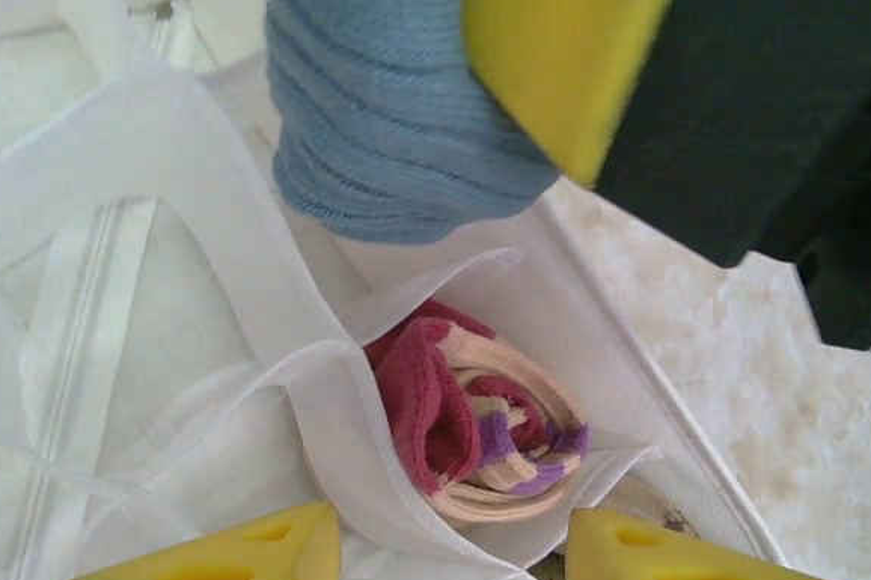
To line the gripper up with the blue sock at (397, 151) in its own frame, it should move 0.011 meters to the left and 0.052 meters up.
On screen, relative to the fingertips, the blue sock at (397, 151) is higher.
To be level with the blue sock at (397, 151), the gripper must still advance 0.042 meters.
